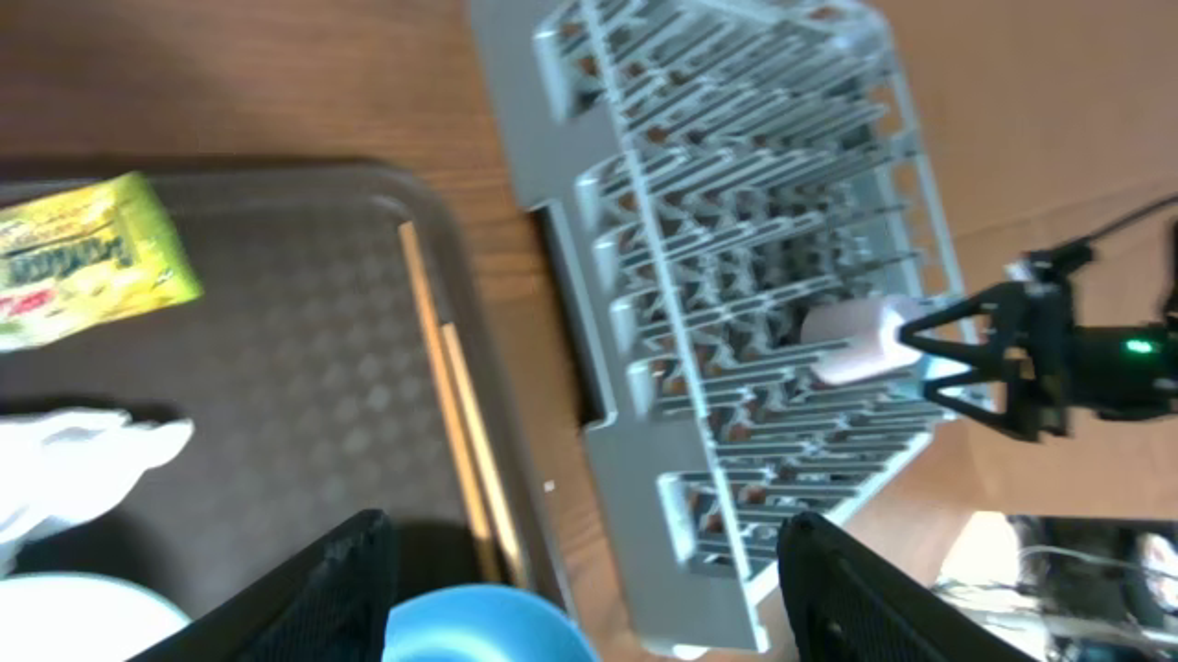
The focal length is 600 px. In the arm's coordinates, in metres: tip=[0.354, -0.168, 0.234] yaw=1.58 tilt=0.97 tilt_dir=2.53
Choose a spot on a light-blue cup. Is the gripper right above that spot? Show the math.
Light-blue cup: pixel (481, 622)
Where the gripper would land: (248, 513)
Offset right in the picture ≈ 0.110 m
Offset up in the picture ≈ -0.053 m
Picture right, in the arm's axes = (cos(yaw), sin(yaw)) = (cos(1.58), sin(1.58)) = (-0.009, 1.000)
Picture up, in the arm's axes = (-sin(yaw), cos(yaw)) = (-1.000, -0.009)
Move = offset right * picture right + offset up * picture up = 0.110 * (-0.009, 1.000) + (-0.053) * (-1.000, -0.009) = (0.052, 0.110) m
New position = tip + move = (0.354, -0.168) + (0.052, 0.110) = (0.406, -0.058) m
Distance to move = sqrt(0.052^2 + 0.110^2) = 0.122 m
Lined up (within 0.02 m)? 0.122 >= 0.02, so no
